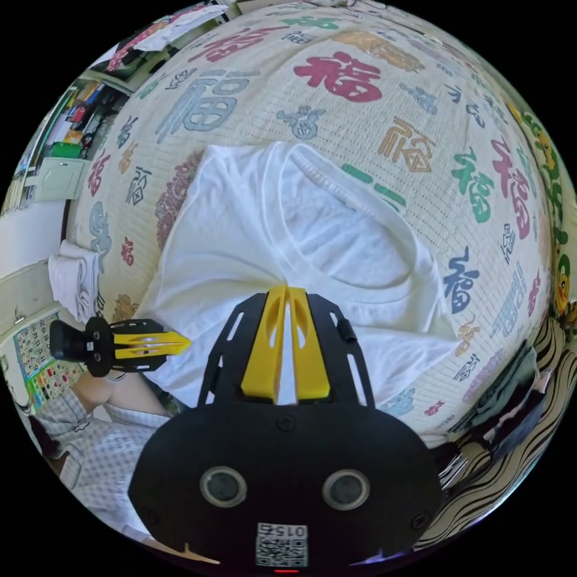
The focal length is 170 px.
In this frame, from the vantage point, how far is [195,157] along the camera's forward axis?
0.454 ft

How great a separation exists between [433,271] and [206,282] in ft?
0.760

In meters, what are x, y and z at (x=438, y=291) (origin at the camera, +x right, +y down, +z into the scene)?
(0.152, -0.001, 0.132)

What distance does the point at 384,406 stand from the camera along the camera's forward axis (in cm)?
19.8

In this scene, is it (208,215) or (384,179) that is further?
(208,215)

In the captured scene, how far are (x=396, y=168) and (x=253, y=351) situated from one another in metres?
0.199

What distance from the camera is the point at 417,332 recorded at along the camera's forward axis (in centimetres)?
14.7

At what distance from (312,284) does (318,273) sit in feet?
0.042

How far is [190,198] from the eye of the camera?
15.2 cm

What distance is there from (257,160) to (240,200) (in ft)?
0.149

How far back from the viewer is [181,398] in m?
0.255

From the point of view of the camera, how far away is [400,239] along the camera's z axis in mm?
139

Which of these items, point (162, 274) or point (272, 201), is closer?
point (272, 201)

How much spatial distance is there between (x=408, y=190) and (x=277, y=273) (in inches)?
6.22

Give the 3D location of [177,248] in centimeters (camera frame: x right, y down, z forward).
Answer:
(-13.2, -5.2, 17.0)

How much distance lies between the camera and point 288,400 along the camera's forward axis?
21.2 centimetres

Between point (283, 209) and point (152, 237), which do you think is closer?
point (283, 209)

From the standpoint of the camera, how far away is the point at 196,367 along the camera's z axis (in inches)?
8.47

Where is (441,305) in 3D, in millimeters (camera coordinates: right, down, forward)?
(176, 14, 148)

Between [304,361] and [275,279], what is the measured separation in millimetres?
108

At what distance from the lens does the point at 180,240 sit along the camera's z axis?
167 mm
